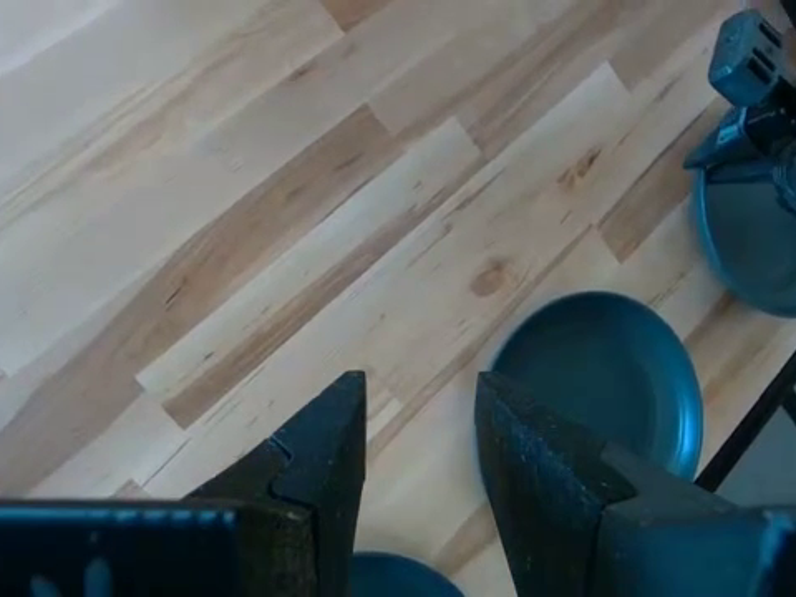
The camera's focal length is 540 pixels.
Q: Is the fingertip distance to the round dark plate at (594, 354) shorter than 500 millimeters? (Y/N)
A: Y
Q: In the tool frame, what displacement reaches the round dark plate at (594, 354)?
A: right: 156 millimeters, down: 123 millimeters and forward: 279 millimeters
